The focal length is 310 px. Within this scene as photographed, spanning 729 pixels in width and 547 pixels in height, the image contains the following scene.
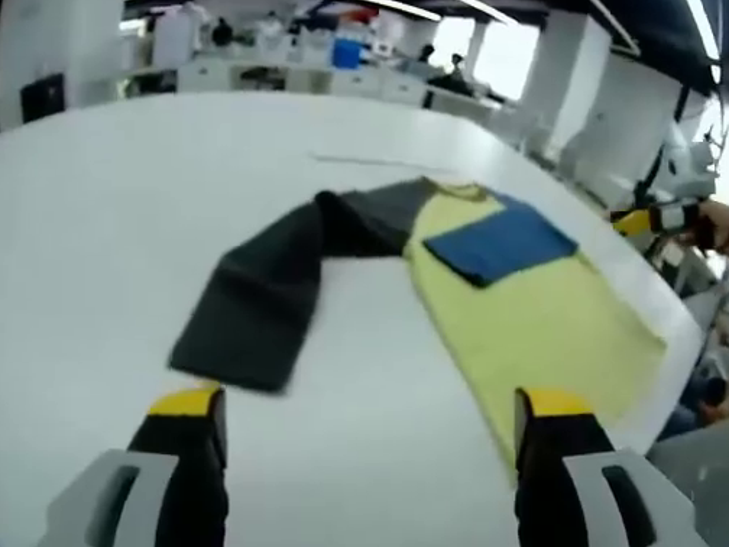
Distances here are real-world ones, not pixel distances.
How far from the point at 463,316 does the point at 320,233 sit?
0.148 meters

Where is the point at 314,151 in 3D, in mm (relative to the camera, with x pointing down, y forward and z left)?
(-219, 517, 90)

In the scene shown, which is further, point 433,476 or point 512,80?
point 512,80

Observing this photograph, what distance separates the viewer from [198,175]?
0.384 m

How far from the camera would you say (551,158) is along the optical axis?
309.6cm

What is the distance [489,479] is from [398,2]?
23.129 ft

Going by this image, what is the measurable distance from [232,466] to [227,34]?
609.5 centimetres

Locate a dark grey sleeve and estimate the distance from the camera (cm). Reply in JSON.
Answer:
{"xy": [269, 284], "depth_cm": 24.1}

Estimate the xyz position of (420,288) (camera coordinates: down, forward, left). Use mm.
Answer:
(14, 285, -52)

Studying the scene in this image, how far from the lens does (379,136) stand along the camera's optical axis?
0.647 meters

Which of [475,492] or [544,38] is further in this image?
[544,38]

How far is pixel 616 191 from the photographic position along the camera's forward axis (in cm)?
162.2

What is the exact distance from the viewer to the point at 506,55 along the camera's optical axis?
156.37 inches

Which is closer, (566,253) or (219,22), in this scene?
(566,253)

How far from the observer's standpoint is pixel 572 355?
0.829ft

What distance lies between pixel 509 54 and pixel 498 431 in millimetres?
5931

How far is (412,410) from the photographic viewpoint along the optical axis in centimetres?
19.1

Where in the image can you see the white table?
(67, 240)

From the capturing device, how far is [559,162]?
3056 mm
